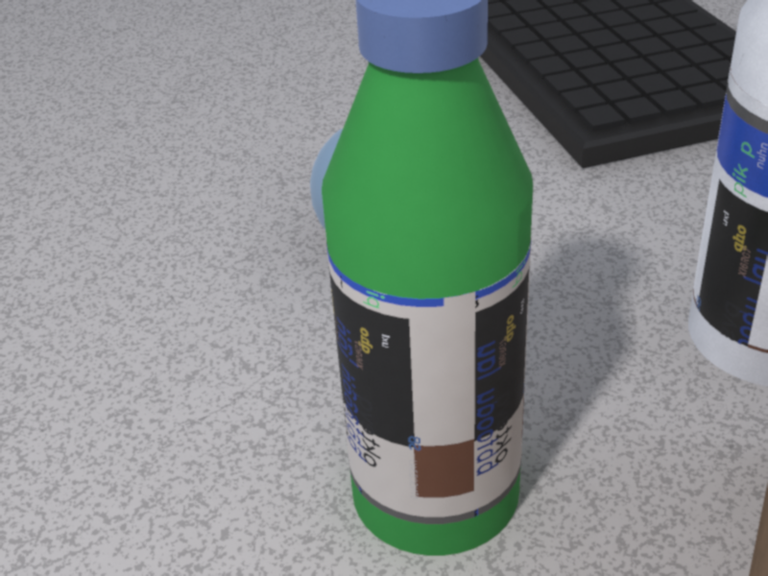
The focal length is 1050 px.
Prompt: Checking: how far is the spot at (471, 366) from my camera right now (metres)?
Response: 0.274 metres

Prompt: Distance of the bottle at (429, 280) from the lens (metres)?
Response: 0.255 metres

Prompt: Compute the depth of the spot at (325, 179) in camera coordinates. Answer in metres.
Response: 0.266 metres

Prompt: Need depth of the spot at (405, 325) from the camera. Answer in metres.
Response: 0.264 metres

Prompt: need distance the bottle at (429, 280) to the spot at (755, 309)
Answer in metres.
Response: 0.152 metres

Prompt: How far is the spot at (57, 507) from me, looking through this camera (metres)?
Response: 0.342 metres

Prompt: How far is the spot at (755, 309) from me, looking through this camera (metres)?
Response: 0.354 metres

